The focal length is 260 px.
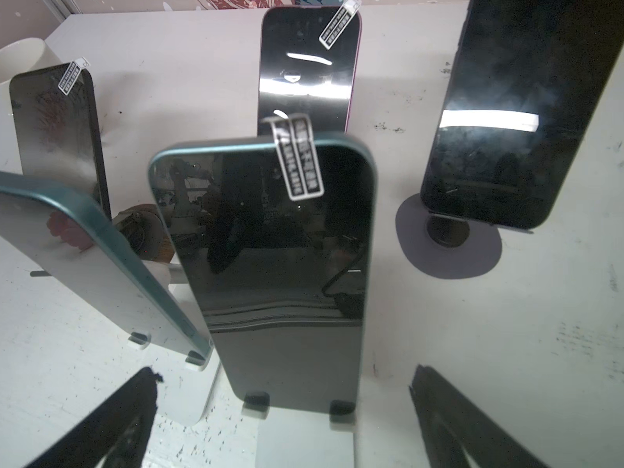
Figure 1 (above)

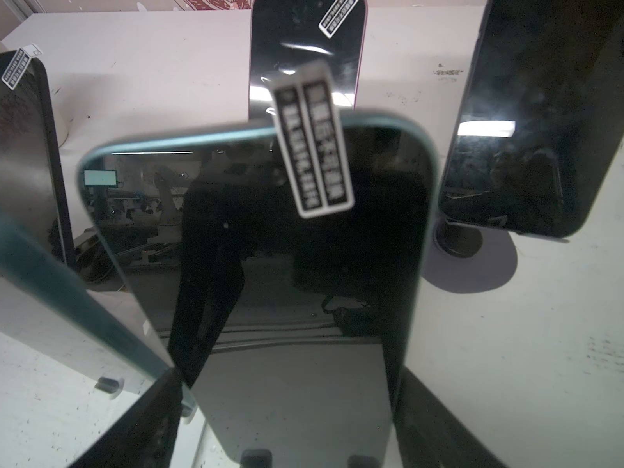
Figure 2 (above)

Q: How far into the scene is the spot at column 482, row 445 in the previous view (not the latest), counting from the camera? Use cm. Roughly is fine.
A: About 7 centimeters.
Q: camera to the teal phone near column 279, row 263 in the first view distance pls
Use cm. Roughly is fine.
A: About 9 centimeters.
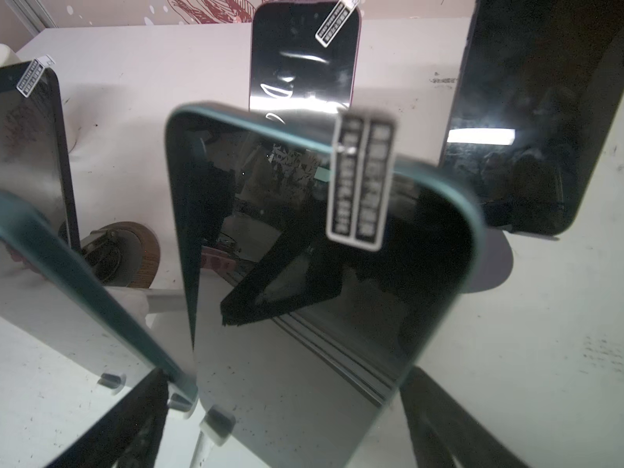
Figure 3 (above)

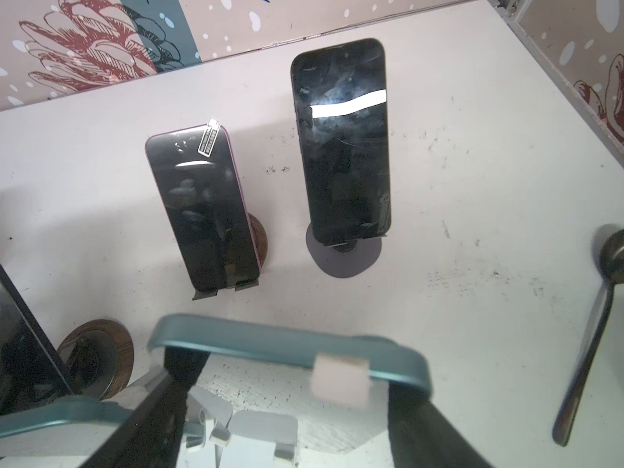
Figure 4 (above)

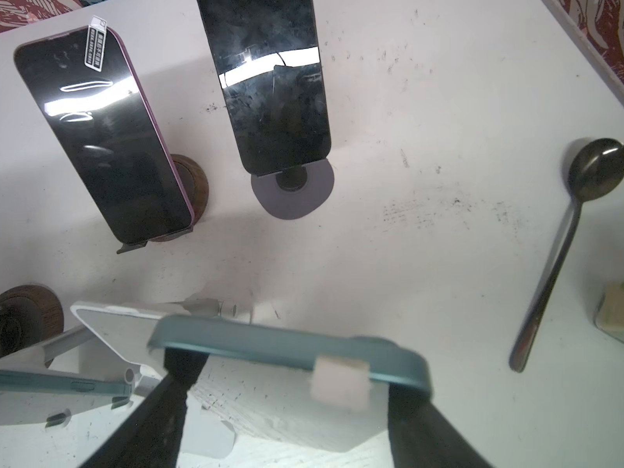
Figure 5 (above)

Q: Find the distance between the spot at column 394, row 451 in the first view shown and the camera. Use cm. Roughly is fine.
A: About 18 centimeters.
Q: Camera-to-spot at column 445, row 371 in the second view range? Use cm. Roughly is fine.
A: About 19 centimeters.
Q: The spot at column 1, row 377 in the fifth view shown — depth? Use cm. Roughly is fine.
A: About 11 centimeters.
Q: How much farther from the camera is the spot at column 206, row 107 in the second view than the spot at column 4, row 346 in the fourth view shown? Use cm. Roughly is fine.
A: 14 centimeters.
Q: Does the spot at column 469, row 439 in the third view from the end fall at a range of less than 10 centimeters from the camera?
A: Yep.
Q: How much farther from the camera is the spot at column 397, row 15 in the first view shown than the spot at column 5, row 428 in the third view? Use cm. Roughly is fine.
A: 22 centimeters.
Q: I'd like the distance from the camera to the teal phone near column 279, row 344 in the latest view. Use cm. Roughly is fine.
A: About 6 centimeters.
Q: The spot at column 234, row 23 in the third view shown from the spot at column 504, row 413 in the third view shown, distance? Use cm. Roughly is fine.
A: About 58 centimeters.
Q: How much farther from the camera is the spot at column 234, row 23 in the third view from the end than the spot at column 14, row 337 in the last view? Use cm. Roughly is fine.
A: 22 centimeters.
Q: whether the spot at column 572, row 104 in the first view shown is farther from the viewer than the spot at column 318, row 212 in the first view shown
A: Yep.
